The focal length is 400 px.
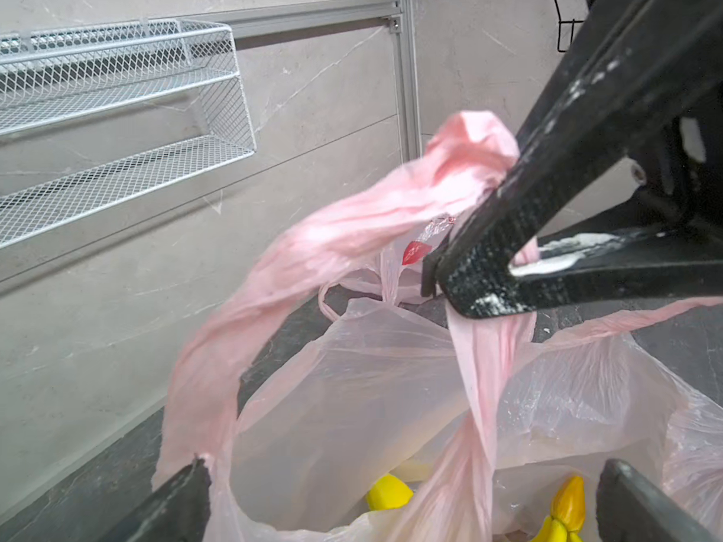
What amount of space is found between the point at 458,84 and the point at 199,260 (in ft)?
1.825

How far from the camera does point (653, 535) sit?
70 millimetres

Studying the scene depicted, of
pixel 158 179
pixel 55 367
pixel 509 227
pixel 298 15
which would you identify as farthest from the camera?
pixel 298 15

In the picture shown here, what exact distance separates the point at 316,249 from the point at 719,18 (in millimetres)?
78

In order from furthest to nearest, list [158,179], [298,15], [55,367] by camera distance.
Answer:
[298,15]
[55,367]
[158,179]

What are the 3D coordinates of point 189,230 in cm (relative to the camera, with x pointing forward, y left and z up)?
(59.0, 23.9, 5.4)

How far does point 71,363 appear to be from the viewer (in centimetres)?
52.6

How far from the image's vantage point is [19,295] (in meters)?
0.476

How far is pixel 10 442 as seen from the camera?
0.502m

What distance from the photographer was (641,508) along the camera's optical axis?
74mm

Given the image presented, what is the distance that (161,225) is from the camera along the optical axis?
56.1cm

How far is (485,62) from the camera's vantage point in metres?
0.700

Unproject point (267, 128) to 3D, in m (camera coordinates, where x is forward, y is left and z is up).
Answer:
(0.638, 0.143, 0.209)

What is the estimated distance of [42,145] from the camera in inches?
17.94

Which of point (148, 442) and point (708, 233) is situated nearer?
point (708, 233)

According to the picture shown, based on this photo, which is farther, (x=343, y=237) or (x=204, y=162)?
(x=204, y=162)

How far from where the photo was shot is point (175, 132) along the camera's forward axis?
542 mm

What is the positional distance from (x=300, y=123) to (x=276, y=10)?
0.154 metres

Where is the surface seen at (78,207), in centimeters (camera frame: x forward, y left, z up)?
(40.8, 26.6, 5.7)

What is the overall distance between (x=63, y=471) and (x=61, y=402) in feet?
0.253

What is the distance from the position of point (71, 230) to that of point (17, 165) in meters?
0.077

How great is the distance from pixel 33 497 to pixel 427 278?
0.611 m

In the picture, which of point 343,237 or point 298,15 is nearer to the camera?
point 343,237
